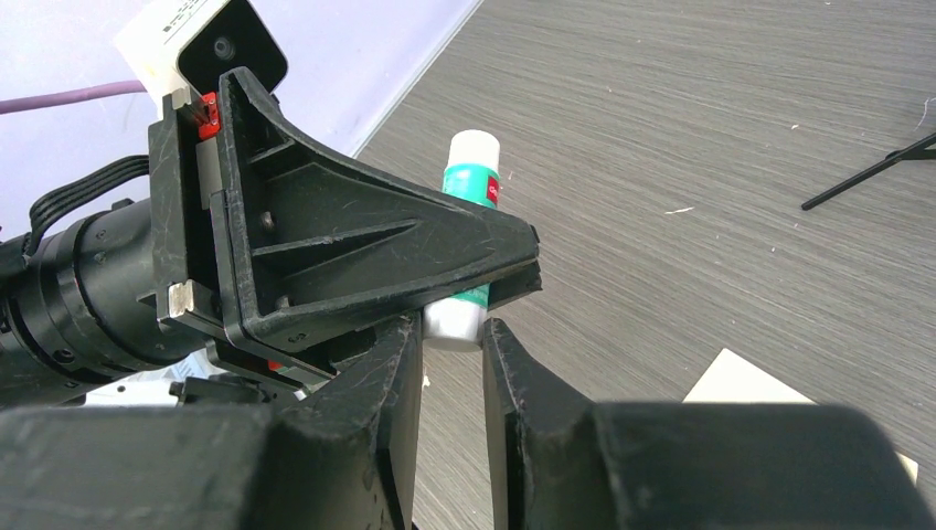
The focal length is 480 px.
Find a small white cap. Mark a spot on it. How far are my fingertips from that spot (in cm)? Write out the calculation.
Where the fingertips would meet: at (452, 329), depth ≈ 14.9 cm
Small white cap: at (476, 146), depth ≈ 16.3 cm
Forward = object depth - fingertip depth = 16.3 - 14.9 = 1.4 cm
Right of the fingertips ≈ 0.8 cm
Down from the fingertips ≈ -6.1 cm
Distance = √(forward² + right² + down²) = √(1.4² + 0.8² + (-6.1)²) = 6.3 cm
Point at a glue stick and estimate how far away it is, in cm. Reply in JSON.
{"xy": [453, 315], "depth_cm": 13.7}
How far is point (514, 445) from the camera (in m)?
0.07
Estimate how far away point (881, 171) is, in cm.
37.7
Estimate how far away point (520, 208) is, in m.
0.52
